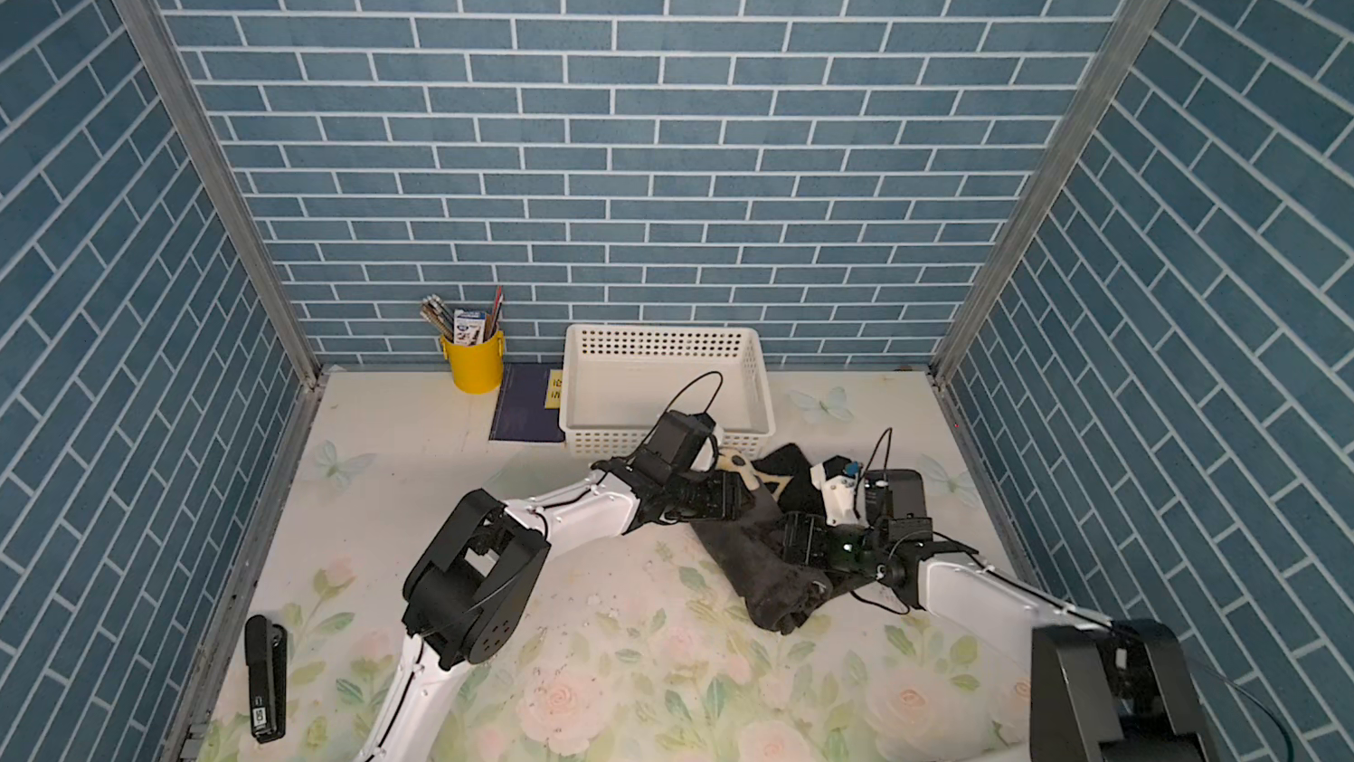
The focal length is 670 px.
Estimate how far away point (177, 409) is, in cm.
88.8
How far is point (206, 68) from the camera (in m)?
0.861
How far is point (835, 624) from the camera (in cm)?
92.2
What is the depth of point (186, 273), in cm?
90.3
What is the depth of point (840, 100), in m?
0.892
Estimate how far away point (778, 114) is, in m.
0.905
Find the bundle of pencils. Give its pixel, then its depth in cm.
(431, 308), 107.4 cm
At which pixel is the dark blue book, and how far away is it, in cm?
(524, 384), 119.7 cm
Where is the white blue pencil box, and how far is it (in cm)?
(469, 326), 107.2 cm
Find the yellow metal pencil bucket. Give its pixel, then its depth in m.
(476, 368), 1.165 m
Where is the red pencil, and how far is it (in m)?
(498, 298), 1.129 m
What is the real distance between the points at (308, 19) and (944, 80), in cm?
81.3
